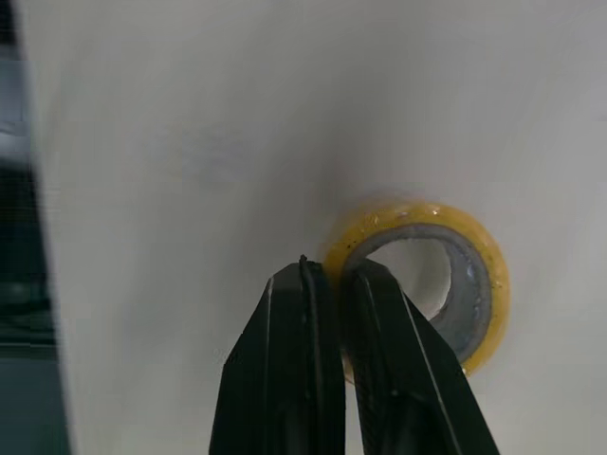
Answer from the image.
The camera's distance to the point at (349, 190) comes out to 11.4cm.
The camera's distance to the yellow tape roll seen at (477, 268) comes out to 9.3cm.
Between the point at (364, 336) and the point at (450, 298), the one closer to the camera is the point at (364, 336).
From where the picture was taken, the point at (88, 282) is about 13.4cm away.
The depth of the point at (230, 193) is 12.3cm.
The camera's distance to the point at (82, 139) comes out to 13.0cm.
